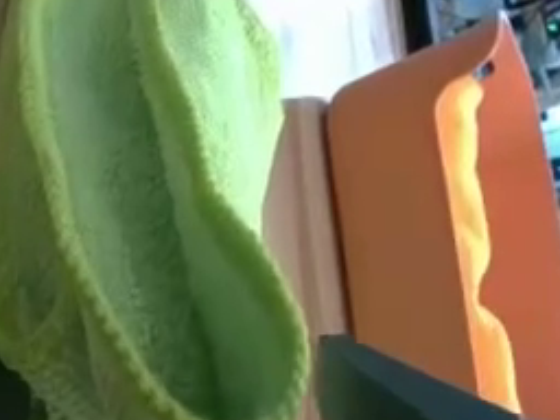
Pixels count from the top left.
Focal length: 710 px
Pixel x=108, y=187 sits 10.0cm from the camera.
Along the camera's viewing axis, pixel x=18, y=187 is 9.8cm out.
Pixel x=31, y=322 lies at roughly 9.3cm from the camera.
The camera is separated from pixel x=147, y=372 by 8.4cm.
